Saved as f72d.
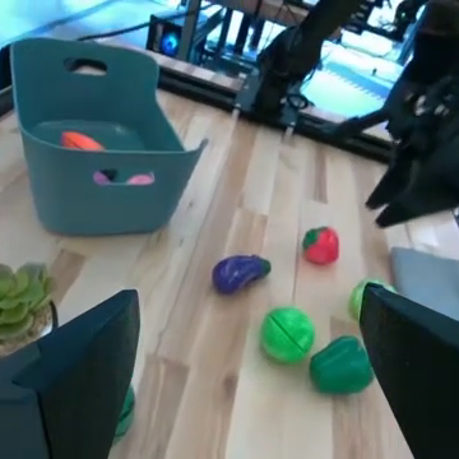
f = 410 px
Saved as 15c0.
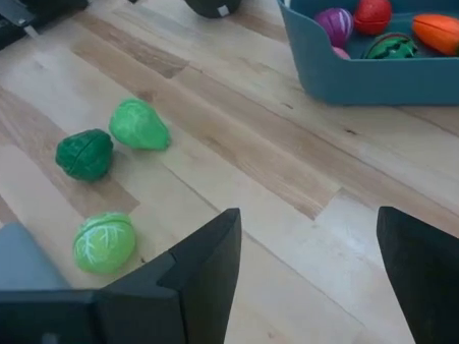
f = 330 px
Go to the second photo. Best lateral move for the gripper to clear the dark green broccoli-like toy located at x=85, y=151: right.
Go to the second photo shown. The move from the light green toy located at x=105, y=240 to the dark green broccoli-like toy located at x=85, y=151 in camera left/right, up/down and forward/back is 5.0 centimetres to the left, 7.4 centimetres up and 5.7 centimetres forward.
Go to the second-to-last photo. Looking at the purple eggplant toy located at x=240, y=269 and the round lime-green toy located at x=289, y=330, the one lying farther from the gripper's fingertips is the purple eggplant toy.
